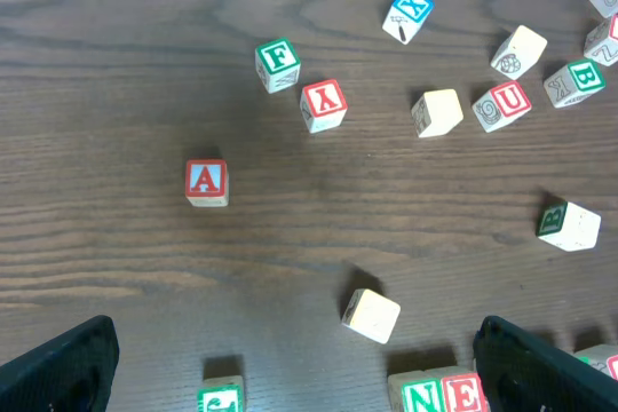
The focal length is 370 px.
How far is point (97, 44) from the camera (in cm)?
33.9
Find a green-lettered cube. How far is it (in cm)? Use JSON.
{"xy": [569, 224], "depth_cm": 30.3}
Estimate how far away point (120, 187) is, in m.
0.309
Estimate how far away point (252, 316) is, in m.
0.294
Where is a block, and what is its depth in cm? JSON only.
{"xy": [373, 310], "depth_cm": 27.3}
